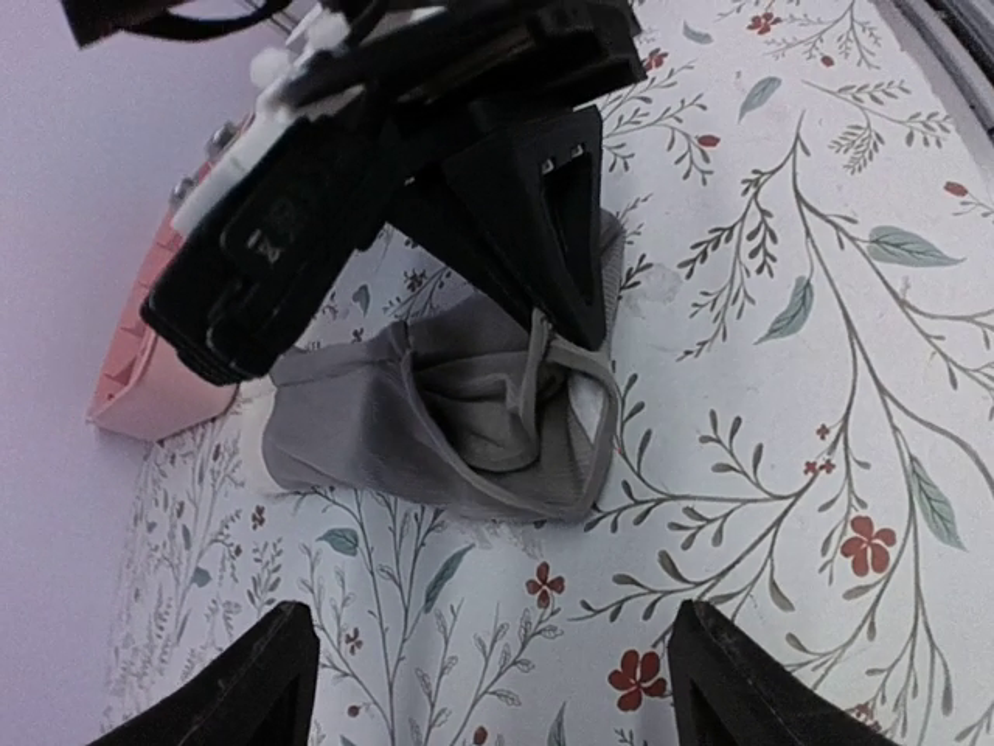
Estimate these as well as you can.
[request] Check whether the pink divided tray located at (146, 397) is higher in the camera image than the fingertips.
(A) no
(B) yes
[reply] B
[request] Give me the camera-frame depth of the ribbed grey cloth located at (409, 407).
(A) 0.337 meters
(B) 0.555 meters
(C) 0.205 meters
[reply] C
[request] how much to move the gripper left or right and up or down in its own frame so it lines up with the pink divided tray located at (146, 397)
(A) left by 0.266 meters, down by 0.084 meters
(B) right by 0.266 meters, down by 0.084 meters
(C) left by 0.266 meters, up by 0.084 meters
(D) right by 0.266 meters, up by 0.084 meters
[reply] A
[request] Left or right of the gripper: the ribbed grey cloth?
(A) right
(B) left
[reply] B
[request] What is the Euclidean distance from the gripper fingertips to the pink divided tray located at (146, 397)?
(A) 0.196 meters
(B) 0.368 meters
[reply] B
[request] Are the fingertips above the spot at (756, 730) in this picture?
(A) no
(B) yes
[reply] B
